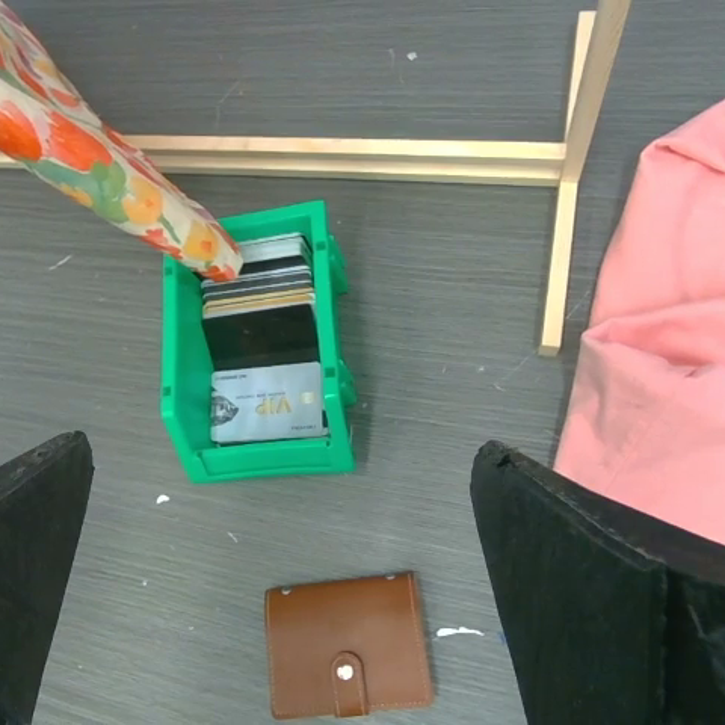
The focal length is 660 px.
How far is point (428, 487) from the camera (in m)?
0.455
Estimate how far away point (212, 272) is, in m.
0.432
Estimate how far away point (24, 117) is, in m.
0.306
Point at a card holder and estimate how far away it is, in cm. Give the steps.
Pixel: (340, 626)
Endpoints: (269, 657), (423, 639)
Apparent span = √((423 − 269)² + (657 − 639)²) = 155 px
Physical span ≈ 10.2 cm
Distance = focal length × physical span / apparent span = 660 × 10.2 / 155 = 43.4 cm
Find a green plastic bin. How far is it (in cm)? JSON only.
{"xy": [216, 464], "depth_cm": 45.7}
